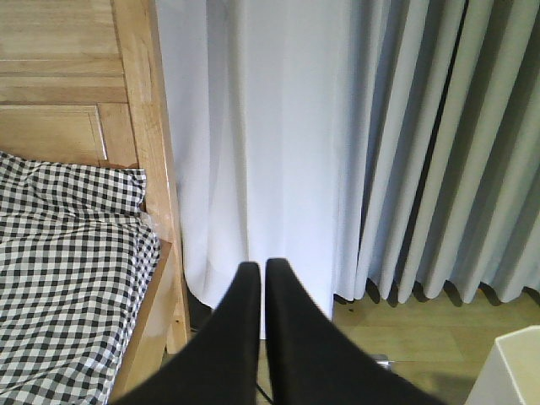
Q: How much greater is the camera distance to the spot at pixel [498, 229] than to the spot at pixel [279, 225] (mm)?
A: 168 millimetres
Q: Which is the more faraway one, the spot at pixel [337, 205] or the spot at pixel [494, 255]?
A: the spot at pixel [494, 255]
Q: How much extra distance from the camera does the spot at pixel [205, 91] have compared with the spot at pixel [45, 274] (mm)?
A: 263 millimetres
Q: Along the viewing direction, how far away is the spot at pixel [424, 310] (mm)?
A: 1365 millimetres
